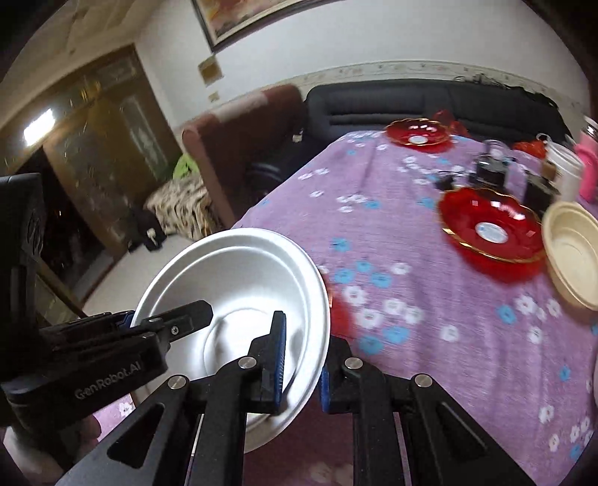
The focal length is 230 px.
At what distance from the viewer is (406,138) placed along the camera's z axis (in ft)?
1.506

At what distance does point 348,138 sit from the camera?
528mm

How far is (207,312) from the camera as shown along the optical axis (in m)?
0.142

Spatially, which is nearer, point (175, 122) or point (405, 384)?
point (405, 384)

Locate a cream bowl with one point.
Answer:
(572,250)

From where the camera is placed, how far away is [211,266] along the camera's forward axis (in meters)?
0.155

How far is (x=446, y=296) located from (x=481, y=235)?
0.111 m

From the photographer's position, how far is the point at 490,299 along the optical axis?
0.164 meters

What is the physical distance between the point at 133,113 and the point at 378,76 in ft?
9.326

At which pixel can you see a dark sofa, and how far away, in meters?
(429, 100), 0.890 meters

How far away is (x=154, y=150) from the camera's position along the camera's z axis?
2398 millimetres

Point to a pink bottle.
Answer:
[587, 164]

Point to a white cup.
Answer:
(564,168)

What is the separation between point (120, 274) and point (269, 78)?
253.0 centimetres

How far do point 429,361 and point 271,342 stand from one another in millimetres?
146

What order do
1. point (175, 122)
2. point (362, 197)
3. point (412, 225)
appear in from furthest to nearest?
point (175, 122) → point (362, 197) → point (412, 225)

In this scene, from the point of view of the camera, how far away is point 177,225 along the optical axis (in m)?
1.899

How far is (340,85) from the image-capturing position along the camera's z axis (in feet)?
3.909

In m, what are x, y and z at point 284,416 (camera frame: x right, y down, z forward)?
(-0.004, 0.058, 0.070)

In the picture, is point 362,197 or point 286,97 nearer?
point 362,197

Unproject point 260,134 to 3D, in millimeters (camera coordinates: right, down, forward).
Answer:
(-219, -780, 1298)
